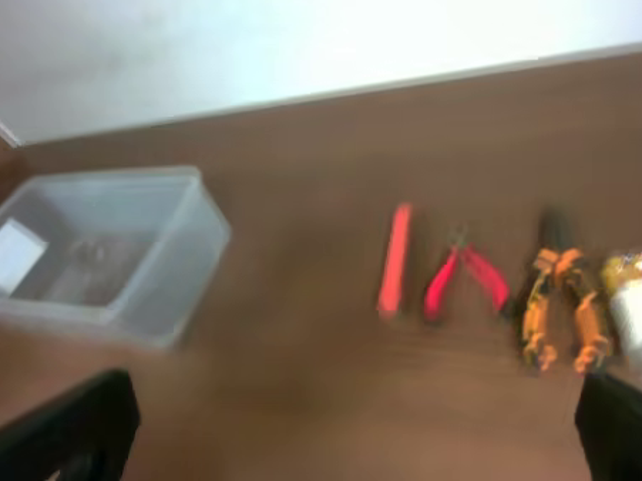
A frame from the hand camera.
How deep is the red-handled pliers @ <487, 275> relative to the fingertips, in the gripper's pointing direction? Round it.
Approx. 30 cm.
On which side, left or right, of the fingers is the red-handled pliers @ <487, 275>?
Right.
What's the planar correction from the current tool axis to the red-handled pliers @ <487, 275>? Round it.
Right 12 cm, down 15 cm.
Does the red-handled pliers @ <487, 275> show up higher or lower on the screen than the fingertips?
Higher.
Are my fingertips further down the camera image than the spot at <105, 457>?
No.
